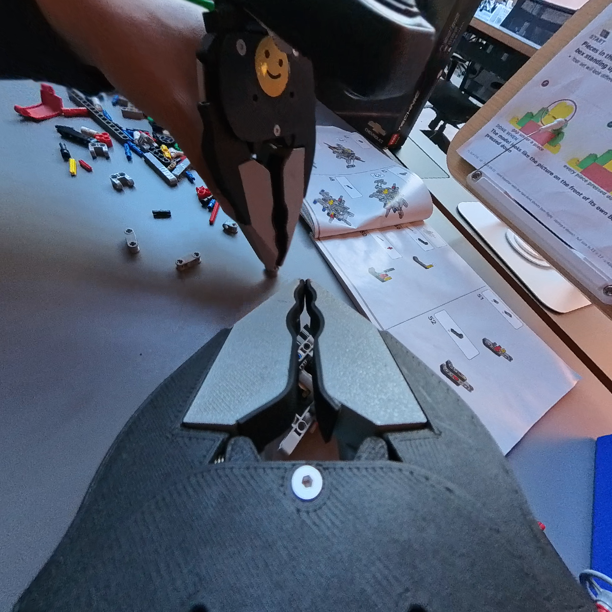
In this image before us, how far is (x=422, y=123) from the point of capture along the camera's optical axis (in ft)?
7.802

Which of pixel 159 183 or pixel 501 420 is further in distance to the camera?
pixel 159 183

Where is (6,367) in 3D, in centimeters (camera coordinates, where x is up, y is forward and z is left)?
(-3.8, 15.9, 18.5)

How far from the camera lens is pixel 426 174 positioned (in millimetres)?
477

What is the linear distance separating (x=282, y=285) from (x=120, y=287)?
0.133m

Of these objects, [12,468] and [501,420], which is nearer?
[12,468]

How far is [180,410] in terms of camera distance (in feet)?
0.220

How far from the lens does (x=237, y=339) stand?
0.091m

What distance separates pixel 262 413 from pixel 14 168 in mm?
352

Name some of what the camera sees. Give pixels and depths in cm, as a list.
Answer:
- grey table (83, 331): 18.1 cm

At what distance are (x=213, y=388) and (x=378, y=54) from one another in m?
0.128

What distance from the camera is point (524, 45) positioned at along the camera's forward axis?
1.187 meters

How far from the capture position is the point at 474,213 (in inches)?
17.04

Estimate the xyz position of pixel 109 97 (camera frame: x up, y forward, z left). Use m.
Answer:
(0.280, 0.344, 0.264)

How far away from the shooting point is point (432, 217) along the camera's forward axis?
396 mm

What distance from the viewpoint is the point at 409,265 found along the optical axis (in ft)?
1.014

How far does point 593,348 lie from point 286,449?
0.410m

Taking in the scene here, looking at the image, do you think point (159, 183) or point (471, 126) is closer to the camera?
point (159, 183)
